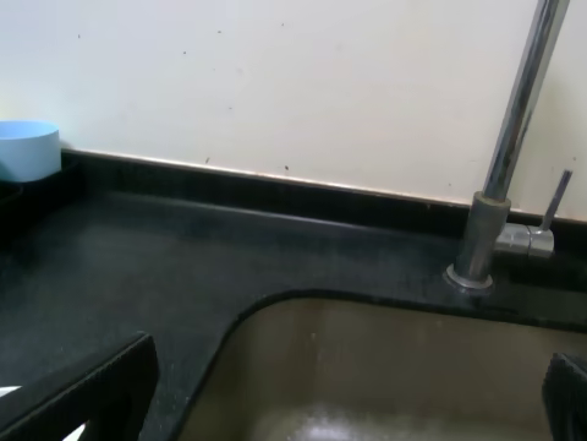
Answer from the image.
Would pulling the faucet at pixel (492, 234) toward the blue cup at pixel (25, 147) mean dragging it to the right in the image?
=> no
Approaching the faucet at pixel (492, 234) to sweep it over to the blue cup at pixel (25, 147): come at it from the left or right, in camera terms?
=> right
